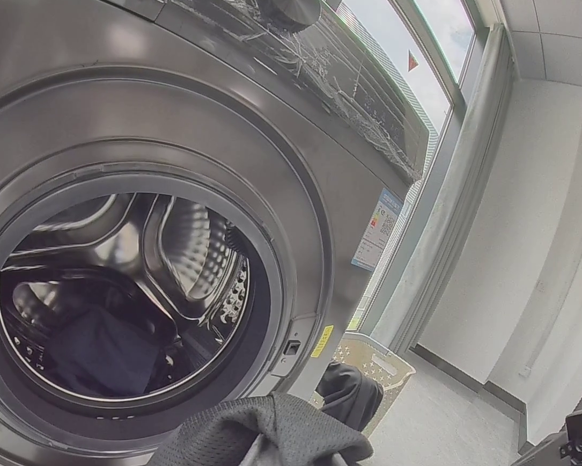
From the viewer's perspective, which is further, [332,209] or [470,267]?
[470,267]

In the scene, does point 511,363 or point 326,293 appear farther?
point 511,363

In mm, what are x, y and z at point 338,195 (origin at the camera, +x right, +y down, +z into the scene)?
(53, -43, 314)

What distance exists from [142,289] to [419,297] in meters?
1.822

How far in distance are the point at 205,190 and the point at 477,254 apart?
8.013 feet

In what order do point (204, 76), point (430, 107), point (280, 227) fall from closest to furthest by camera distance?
point (204, 76), point (280, 227), point (430, 107)

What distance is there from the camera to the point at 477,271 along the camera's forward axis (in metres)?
2.022

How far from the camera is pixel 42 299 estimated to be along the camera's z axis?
37.8 cm

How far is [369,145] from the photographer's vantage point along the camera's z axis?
0.318 metres

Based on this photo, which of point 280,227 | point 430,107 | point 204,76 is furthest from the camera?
point 430,107

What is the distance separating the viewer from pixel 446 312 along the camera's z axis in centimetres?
211.4

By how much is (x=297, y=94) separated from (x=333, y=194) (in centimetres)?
11.3

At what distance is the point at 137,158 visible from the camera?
19.2 centimetres

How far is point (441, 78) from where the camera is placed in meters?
1.707

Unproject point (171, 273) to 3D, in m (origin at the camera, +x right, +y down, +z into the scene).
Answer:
(-0.235, 0.076, 0.520)

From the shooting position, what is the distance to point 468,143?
5.787ft

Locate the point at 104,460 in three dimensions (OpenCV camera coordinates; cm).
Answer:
(-22.2, 25.7, 21.8)

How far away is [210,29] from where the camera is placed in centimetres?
18.3

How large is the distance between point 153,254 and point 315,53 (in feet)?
1.376

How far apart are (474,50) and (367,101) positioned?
2.553 meters

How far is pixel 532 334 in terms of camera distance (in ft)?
5.729

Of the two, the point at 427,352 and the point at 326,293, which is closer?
the point at 326,293

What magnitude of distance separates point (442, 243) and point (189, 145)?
78.04 inches
